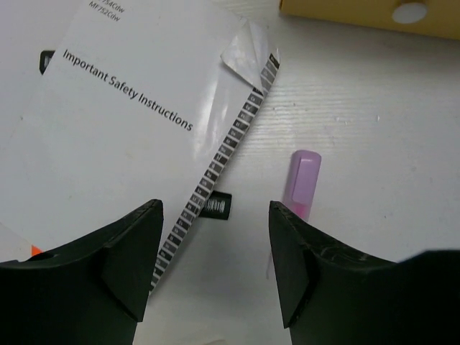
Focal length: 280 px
Please estimate the fingertips' distance from the booklet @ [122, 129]. Answer in inches. Round it. Just the number.
5
Fingertips to the lilac highlighter: how far? Answer in inches. Round it. Just the number.
4
